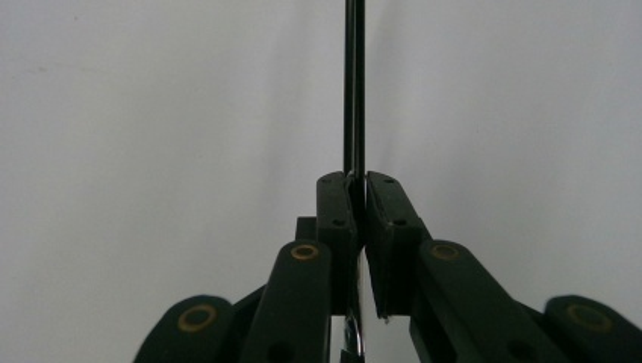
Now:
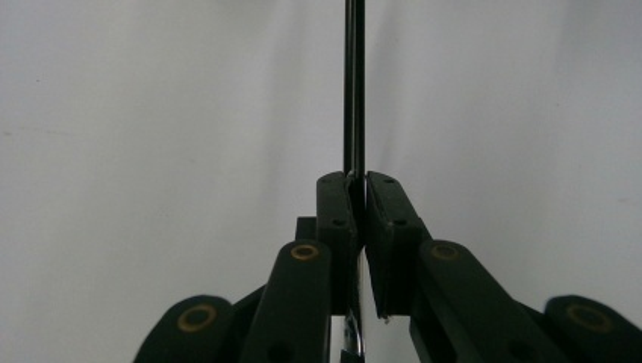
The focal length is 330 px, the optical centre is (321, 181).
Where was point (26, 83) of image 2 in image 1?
[61, 19]
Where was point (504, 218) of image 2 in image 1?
[548, 172]
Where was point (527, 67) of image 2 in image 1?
[580, 21]
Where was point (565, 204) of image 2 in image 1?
[613, 161]
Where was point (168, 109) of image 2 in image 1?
[206, 50]
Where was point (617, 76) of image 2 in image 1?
out of view
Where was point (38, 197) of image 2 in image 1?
[68, 133]
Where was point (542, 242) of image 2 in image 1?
[587, 198]
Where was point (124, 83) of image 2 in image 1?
[162, 23]
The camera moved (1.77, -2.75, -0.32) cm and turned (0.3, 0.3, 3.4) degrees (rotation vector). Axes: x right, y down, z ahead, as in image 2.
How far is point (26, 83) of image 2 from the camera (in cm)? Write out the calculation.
In image 1: (61, 19)
Lens distortion: small
With the camera's turn undone = (61, 19) rotated by (-0.3, -0.3, -3.4) degrees = (50, 36)
Disparity in y = 36 - 83 = -47 px
Pixels from centre = 36 - 181 = -145 px
Depth = (focal length * move down - pixels from centre * move ahead) / disparity = (330 * (-2.75) - (-145) * (-0.32)) / (-47) = (-907.5 - 46.4) / (-47) = -953.9 / (-47) = 20.3 cm
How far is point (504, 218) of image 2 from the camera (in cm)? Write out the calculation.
In image 1: (548, 172)
Lens distortion: small
With the camera's turn undone = (548, 172) rotated by (-0.3, -0.3, -3.4) degrees = (545, 160)
Disparity in y = 160 - 218 = -58 px
Pixels from centre = 160 - 181 = -21 px
Depth = (focal length * move down - pixels from centre * move ahead) / disparity = (330 * (-2.75) - (-21) * (-0.32)) / (-58) = (-907.5 - 6.72) / (-58) = -914.22 / (-58) = 15.8 cm
